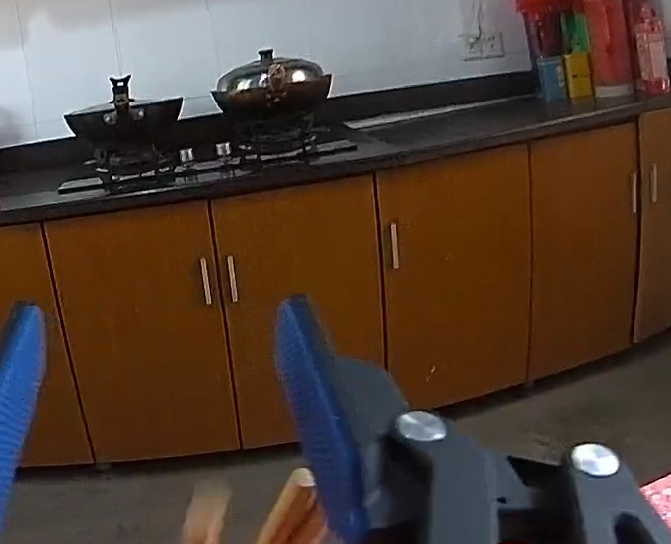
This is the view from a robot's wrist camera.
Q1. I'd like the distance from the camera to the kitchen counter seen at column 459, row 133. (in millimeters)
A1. approx. 1530 millimeters

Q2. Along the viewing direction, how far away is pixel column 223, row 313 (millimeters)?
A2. approx. 1437 millimeters

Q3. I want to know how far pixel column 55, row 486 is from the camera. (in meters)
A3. approx. 1.478 meters

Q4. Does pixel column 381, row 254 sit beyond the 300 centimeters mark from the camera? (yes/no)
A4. no

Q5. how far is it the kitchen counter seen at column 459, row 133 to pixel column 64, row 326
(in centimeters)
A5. approx. 109.6 centimeters

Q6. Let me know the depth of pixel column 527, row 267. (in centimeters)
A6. approx. 159.6 centimeters

